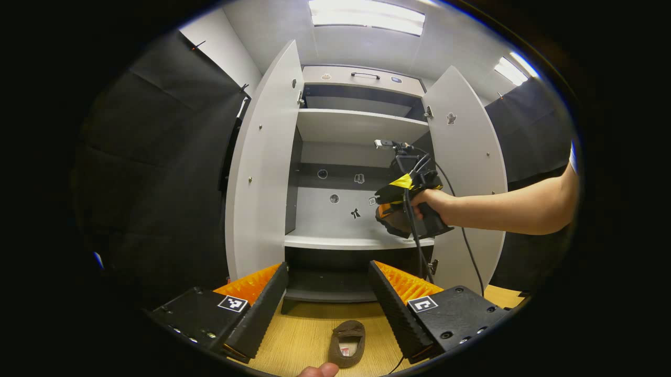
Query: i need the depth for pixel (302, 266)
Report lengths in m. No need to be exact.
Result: 0.65 m.
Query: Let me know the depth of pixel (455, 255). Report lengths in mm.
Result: 325 mm.
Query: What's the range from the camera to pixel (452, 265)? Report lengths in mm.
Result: 326 mm.
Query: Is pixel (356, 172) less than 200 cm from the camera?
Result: Yes.
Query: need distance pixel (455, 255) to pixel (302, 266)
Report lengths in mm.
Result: 587 mm.
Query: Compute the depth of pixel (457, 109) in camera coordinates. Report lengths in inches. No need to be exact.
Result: 13 in.
